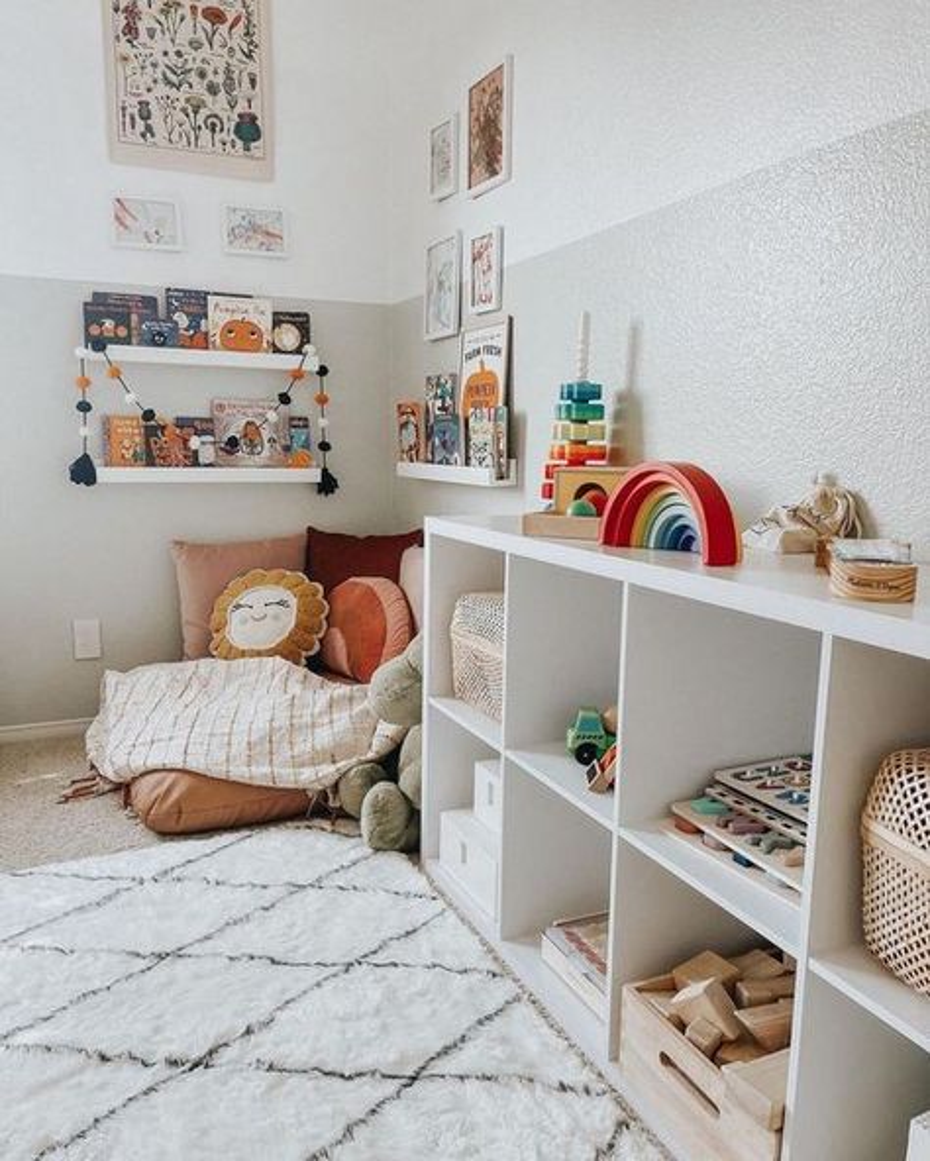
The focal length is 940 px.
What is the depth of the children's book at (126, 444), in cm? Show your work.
Opposite edges: (123, 415), (123, 467)
Real size ≈ 15.1 cm
Apparent size = 467 - 415 = 52 px
Depth = focal length × real size / apparent size = 940 × 15.1 / 52 = 273.0 cm
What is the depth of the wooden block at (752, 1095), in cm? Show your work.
Opposite edges: (774, 1052), (774, 1132)
Real size ≈ 8.8 cm
Apparent size = 1132 - 1052 = 80 px
Depth = focal length × real size / apparent size = 940 × 8.8 / 80 = 103.4 cm
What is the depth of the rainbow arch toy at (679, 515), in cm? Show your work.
Opposite edges: (599, 534), (739, 534)
Real size ≈ 19.8 cm
Apparent size = 739 - 599 = 140 px
Depth = focal length × real size / apparent size = 940 × 19.8 / 140 = 132.9 cm
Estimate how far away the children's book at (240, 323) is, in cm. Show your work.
Opposite edges: (207, 323), (272, 323)
Real size ≈ 19.4 cm
Apparent size = 272 - 207 = 65 px
Depth = focal length × real size / apparent size = 940 × 19.4 / 65 = 280.6 cm
